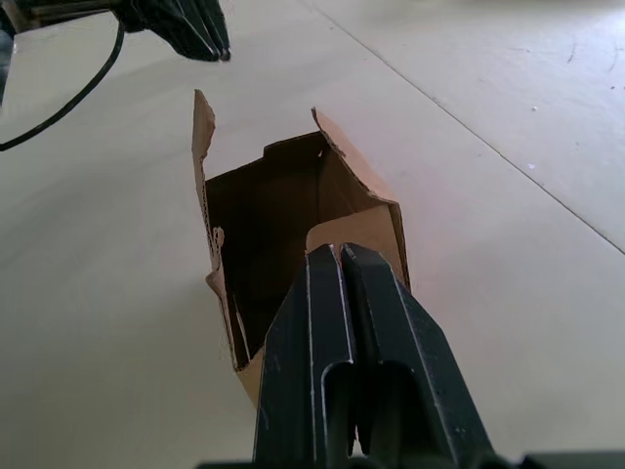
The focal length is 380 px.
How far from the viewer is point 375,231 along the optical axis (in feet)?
0.390

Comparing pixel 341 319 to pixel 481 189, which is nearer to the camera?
pixel 341 319

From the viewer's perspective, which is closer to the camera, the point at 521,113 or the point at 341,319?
the point at 341,319

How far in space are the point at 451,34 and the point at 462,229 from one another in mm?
254

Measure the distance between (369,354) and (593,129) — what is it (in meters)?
0.303

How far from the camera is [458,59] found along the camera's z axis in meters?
0.354

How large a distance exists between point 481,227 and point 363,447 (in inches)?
7.68

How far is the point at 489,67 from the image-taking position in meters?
0.339

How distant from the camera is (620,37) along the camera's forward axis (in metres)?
0.343

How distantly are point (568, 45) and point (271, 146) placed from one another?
1.087ft

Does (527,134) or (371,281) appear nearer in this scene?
(371,281)

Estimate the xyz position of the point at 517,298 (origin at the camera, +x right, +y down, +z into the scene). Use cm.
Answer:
(10.7, 3.4, 19.6)

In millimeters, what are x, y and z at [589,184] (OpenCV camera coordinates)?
(178, -31, 240)

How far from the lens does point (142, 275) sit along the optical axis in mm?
228

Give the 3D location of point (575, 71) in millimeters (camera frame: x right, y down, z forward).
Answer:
(226, -137, 320)

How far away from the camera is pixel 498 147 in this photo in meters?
0.275

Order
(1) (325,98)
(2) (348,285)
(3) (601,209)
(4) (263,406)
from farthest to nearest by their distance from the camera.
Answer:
(1) (325,98), (3) (601,209), (2) (348,285), (4) (263,406)

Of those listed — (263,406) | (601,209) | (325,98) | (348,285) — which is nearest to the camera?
(263,406)

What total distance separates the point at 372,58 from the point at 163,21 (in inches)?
9.70

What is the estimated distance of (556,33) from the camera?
1.183ft

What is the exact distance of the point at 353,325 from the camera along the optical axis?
2.64 inches

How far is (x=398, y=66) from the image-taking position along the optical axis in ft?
1.168

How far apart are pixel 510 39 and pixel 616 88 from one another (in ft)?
0.359
